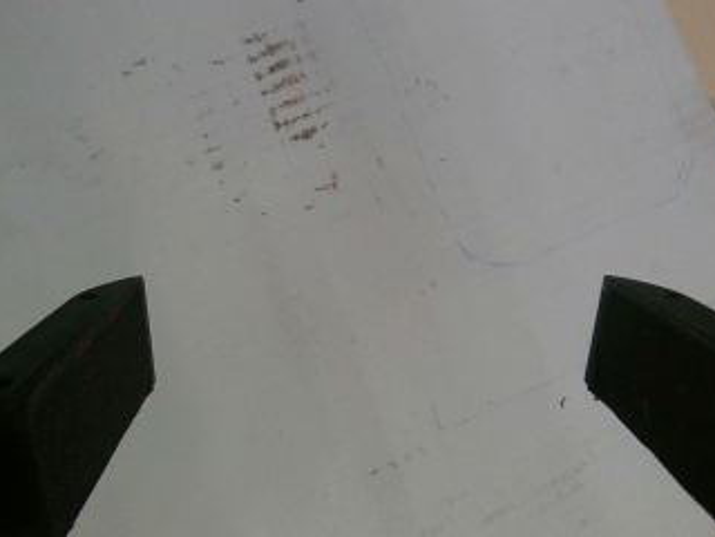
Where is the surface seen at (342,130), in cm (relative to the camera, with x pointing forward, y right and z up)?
(29.3, -0.9, 8.3)

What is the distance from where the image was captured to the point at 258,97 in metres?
0.286

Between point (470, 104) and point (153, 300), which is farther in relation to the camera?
point (470, 104)

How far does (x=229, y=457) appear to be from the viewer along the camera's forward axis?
26.3 centimetres

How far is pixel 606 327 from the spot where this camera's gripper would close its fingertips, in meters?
0.050

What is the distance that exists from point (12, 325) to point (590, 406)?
33.7 centimetres

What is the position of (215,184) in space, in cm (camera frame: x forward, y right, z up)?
(27.6, -8.2, 4.9)

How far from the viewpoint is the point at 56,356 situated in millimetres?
63

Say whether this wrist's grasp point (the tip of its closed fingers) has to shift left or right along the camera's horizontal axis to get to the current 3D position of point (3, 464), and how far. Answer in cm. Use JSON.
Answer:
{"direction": "left", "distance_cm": 4.4}

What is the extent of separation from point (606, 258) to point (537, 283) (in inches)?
1.98

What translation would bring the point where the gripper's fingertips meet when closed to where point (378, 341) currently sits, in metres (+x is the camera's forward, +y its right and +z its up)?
(0.172, 0.011, -0.036)

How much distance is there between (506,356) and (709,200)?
17.8 cm

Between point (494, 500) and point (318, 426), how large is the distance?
113 millimetres

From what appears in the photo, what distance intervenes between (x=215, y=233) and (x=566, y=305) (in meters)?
0.217

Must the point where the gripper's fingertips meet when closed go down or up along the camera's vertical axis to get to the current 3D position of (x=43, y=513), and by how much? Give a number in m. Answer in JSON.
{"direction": "down", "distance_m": 0.025}

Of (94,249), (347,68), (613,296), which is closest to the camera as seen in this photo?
(613,296)

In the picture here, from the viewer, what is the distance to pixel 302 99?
291mm

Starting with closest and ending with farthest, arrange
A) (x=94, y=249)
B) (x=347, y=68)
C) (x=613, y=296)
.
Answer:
(x=613, y=296) < (x=94, y=249) < (x=347, y=68)

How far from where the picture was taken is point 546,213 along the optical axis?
0.313 meters

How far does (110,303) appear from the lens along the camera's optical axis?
0.078m

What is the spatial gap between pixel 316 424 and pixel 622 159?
257 millimetres

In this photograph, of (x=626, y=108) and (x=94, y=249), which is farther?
(x=626, y=108)

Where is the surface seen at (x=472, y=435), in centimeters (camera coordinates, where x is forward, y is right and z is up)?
(28.9, 6.7, -9.7)

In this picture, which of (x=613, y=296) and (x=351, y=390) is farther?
(x=351, y=390)

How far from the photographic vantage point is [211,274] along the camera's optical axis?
27.1cm

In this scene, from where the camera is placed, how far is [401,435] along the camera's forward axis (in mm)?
281

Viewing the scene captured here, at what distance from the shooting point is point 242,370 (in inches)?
10.57
